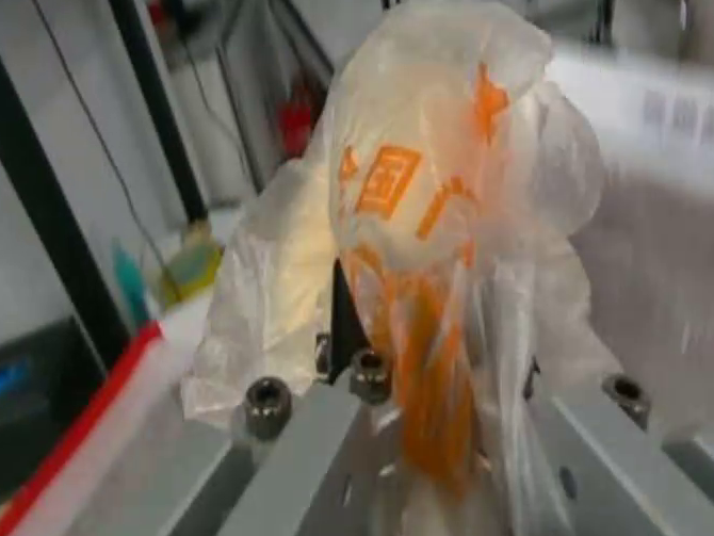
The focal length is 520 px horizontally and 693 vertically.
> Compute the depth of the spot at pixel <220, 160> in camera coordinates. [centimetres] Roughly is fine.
183
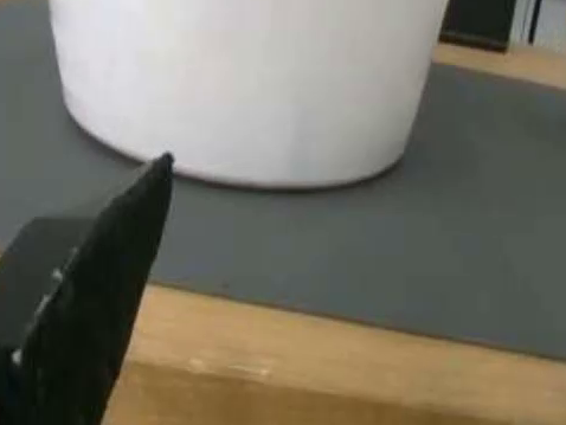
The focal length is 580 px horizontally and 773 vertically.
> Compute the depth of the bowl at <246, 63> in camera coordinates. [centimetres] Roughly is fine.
24
